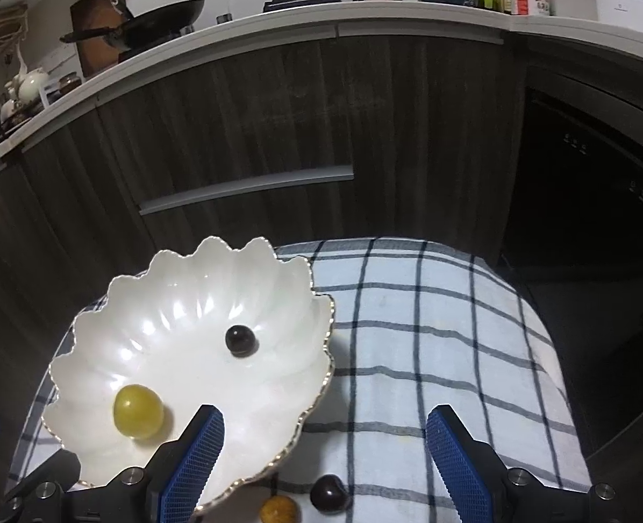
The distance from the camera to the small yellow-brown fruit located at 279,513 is 16.9 cm.
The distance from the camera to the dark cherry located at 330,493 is 17.8 cm.
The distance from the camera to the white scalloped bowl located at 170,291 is 34.8 cm.
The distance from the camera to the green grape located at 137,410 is 21.7 cm.
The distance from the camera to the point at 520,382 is 23.2 cm.
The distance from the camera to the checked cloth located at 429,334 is 29.3 cm.
